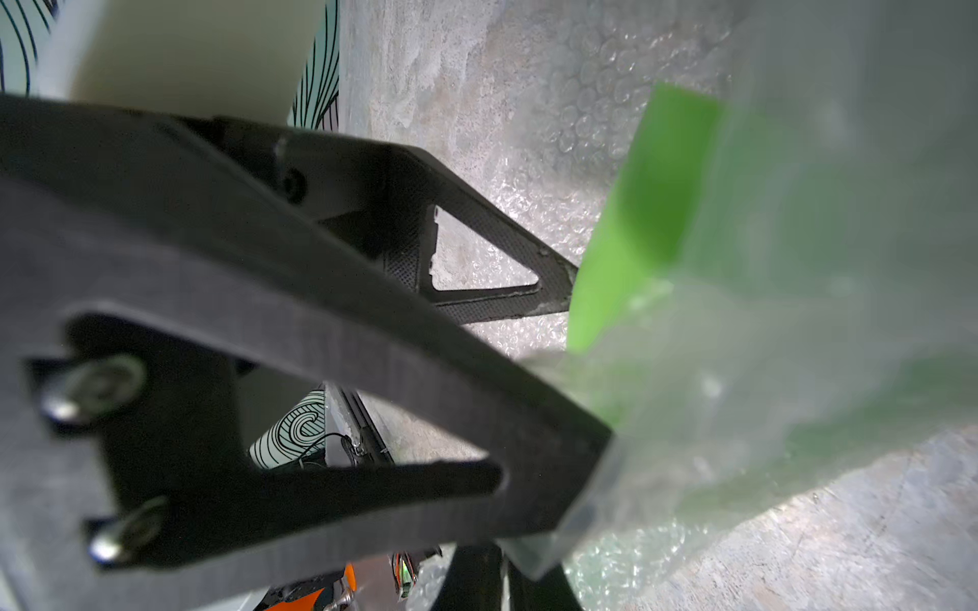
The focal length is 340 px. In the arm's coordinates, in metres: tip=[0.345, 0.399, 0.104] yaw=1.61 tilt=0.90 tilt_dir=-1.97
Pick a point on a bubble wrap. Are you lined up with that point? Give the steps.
Bubble wrap: at (534, 550)
Spot straight below the gripper: (656, 401)
Gap right in the image ≈ 0.025 m (as if seen from straight overhead; perspective puts the point's pixel left of the landing spot)
Gap up in the image ≈ 0.011 m (as if seen from straight overhead; perspective puts the point's pixel below the landing spot)
Image right, in the arm's axes = (cos(yaw), sin(yaw)) = (cos(1.61), sin(1.61)) = (-0.039, 0.999)
Image up, in the arm's axes = (-sin(yaw), cos(yaw)) = (-0.999, -0.039)
Move = gap right × image right + gap up × image up = 0.025 × (-0.039, 0.999) + 0.011 × (-0.999, -0.039) = (-0.012, 0.025) m
New position = tip + move = (0.345, 0.399) + (-0.012, 0.025) = (0.333, 0.424) m
Distance to move = √((-0.012)² + 0.025²) = 0.028 m
Lined up (within 0.02 m)? 0.028 ≥ 0.02, so no
